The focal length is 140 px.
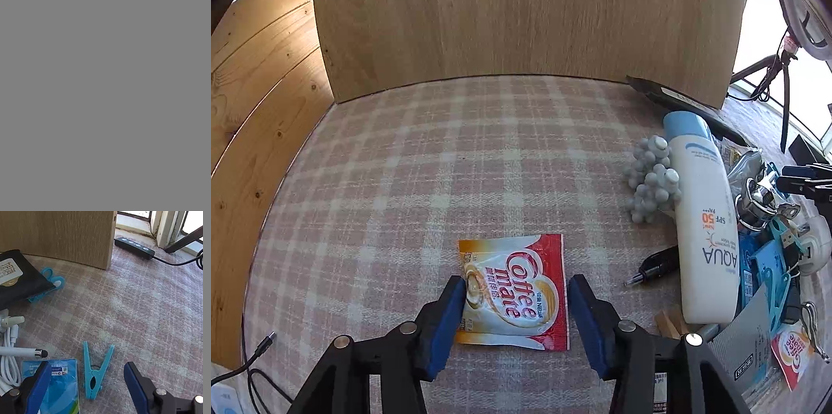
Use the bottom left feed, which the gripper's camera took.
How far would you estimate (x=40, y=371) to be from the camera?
90 mm

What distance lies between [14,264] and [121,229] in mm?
209

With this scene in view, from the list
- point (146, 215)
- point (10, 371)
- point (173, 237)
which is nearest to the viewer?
point (10, 371)

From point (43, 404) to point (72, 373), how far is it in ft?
0.134

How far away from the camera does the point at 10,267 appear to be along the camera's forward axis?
164 millimetres

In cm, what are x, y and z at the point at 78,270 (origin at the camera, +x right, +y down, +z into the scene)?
(-3.1, -6.0, 19.5)

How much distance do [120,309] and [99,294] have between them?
0.103ft

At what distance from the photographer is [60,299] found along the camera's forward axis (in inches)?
6.69

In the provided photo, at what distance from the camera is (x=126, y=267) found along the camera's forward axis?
0.659 ft

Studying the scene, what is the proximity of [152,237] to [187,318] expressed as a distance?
174mm

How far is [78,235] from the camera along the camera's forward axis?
16.8 centimetres

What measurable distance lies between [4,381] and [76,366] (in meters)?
0.073

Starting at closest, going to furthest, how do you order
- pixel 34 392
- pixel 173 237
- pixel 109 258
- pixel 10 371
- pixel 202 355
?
pixel 34 392, pixel 10 371, pixel 202 355, pixel 109 258, pixel 173 237

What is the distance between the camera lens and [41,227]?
6.73 inches

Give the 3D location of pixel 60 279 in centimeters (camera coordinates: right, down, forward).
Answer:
(-4.9, -4.2, 16.9)

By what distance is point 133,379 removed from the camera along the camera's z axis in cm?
9.1

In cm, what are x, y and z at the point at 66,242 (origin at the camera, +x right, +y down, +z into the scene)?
(-4.7, -10.0, 18.1)

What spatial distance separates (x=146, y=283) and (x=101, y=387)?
0.465 feet

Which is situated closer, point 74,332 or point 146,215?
point 74,332

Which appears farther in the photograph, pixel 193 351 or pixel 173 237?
pixel 173 237

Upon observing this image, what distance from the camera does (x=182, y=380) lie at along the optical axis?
123 millimetres

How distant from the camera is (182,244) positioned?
19.3cm

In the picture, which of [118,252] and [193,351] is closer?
[193,351]
